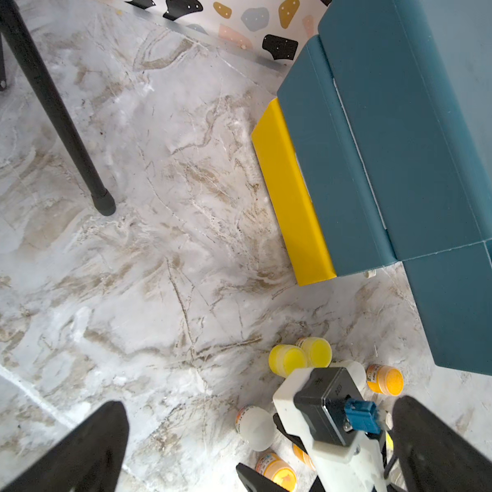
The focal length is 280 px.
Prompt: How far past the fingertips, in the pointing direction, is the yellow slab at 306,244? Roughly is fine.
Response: 9 inches

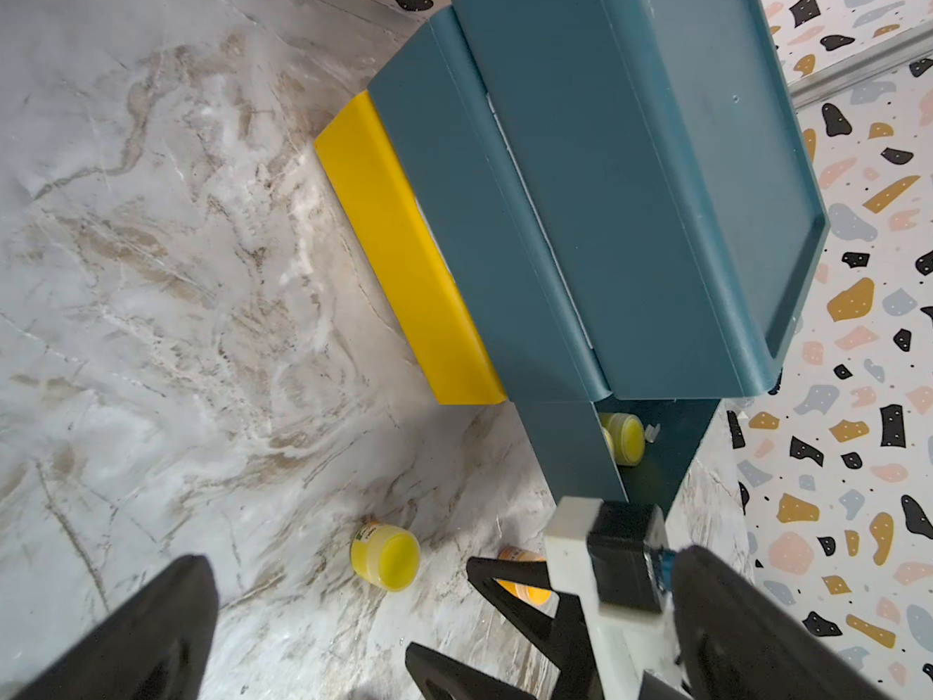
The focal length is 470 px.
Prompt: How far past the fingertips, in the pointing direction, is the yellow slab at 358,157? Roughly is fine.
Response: 9 inches

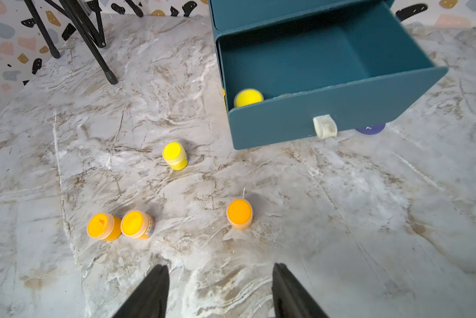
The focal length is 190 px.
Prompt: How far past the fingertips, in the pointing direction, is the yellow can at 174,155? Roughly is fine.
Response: 8 inches

